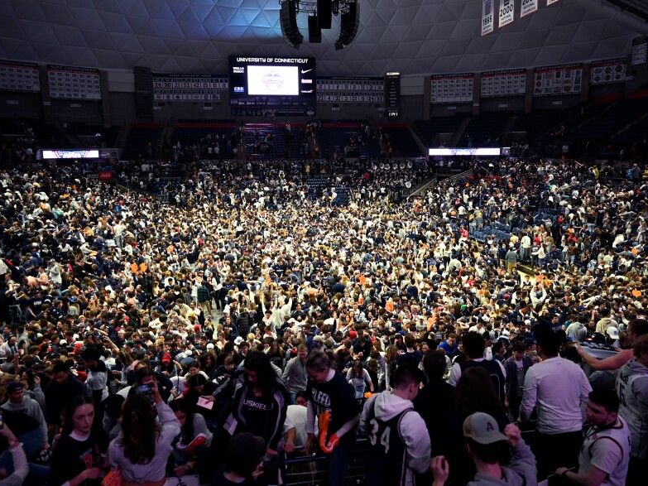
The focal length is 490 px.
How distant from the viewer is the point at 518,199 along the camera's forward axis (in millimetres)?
20988

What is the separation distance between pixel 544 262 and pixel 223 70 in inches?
1166

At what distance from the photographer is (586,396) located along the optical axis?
373cm

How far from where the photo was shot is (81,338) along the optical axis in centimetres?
844

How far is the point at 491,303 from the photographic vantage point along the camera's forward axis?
36.5 feet

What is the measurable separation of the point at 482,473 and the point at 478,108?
38850 millimetres

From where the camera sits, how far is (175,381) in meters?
5.77

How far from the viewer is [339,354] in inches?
247

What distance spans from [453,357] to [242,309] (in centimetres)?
555

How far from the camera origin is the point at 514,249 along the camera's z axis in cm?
1642

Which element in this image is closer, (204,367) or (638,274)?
(204,367)

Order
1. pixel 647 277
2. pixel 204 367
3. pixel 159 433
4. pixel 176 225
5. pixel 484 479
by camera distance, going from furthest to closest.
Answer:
pixel 176 225 → pixel 647 277 → pixel 204 367 → pixel 159 433 → pixel 484 479

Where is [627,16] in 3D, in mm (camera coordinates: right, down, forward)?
(14605, -10864, 23268)

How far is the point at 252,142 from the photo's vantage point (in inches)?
1440

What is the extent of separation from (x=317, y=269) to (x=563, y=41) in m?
30.0

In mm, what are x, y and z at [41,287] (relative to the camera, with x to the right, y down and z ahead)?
(-6206, 983, 10807)

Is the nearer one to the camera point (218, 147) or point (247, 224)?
point (247, 224)

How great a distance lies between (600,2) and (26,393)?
1108 inches

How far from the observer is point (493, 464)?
2.57 meters

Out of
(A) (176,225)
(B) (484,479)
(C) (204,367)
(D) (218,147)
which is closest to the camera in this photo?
(B) (484,479)

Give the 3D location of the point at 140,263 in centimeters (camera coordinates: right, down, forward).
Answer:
(-553, 62, 1474)

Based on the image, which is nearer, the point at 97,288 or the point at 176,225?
the point at 97,288

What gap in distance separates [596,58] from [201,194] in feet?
90.9
